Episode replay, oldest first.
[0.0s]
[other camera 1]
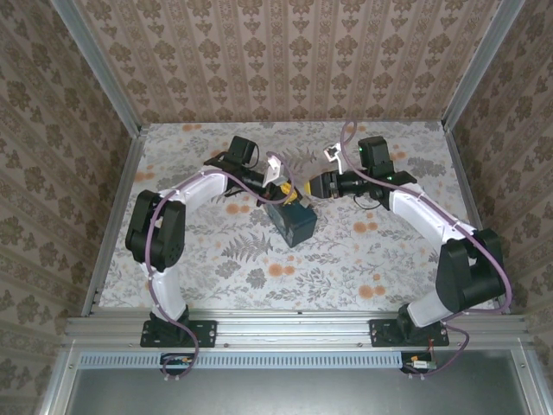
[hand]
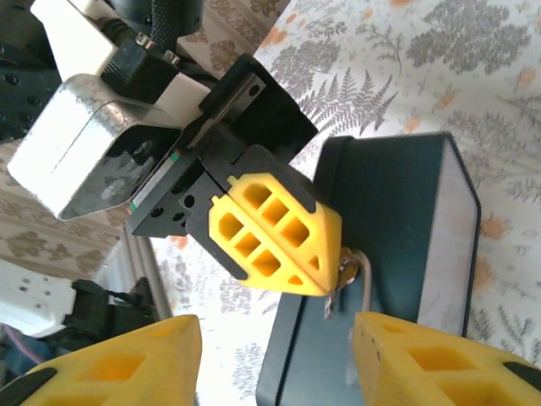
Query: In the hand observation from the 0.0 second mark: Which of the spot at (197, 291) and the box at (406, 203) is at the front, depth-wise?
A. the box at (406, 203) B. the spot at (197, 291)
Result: A.
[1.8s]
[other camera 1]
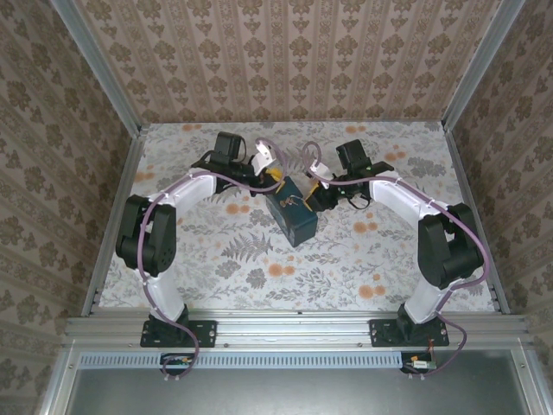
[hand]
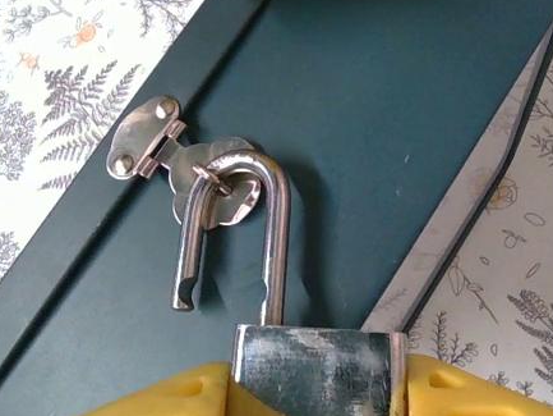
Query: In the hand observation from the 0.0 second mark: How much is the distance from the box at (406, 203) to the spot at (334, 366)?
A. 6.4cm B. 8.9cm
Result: B.
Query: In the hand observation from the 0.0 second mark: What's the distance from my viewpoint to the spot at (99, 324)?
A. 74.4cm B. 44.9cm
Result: B.
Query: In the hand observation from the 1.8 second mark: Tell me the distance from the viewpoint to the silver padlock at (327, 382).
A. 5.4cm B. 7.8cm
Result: B.
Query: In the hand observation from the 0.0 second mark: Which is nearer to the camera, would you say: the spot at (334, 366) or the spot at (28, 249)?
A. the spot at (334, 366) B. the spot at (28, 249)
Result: A.
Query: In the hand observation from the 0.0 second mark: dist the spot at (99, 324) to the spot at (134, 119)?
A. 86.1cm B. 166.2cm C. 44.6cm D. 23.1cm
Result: C.
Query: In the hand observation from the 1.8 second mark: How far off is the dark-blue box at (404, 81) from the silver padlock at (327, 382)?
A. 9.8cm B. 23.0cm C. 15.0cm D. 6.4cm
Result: D.
